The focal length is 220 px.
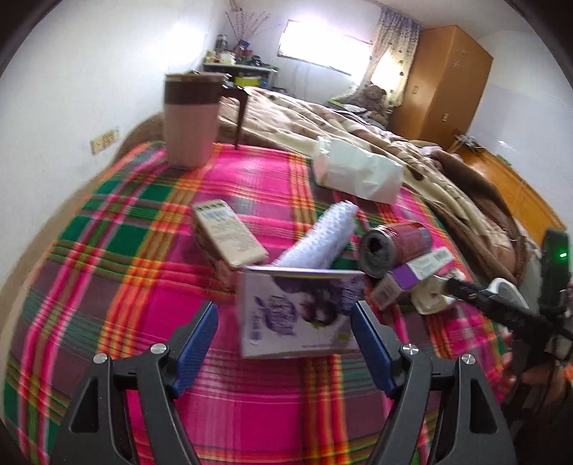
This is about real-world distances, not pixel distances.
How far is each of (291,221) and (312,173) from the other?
0.446ft

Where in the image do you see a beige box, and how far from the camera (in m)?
(229,236), 0.158 m

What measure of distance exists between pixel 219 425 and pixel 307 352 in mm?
71

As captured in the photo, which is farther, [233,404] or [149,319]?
[149,319]

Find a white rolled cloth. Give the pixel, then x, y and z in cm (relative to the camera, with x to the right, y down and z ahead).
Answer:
(322,238), at (3.3, -0.7, 18.3)

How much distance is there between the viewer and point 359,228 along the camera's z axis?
26.4cm

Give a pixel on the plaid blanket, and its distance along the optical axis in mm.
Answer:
(107, 272), 138 mm

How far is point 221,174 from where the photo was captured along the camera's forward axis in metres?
0.274

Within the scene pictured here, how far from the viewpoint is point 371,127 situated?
50.64 inches

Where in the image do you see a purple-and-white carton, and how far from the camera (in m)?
[297,317], 0.115 m

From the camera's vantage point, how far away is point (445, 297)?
0.590 ft

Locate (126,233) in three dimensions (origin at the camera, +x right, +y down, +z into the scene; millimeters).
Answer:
(-147, -13, 170)

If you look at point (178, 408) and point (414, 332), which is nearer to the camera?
point (178, 408)

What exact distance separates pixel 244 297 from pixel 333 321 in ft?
0.167

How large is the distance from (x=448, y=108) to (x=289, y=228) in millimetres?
2268

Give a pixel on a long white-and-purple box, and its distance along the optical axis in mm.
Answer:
(415, 275), 175 mm

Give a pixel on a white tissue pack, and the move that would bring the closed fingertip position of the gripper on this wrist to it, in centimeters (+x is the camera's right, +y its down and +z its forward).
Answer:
(358, 172), offset (10.7, -14.1, 15.9)

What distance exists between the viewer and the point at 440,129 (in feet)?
4.822

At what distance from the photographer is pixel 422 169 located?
70.3 cm

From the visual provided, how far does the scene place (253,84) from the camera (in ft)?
5.651

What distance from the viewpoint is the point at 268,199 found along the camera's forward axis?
0.260 meters

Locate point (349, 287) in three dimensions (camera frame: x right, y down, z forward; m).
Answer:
(0.037, 0.023, 0.120)

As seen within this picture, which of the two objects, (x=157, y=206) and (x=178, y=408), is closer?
(x=178, y=408)
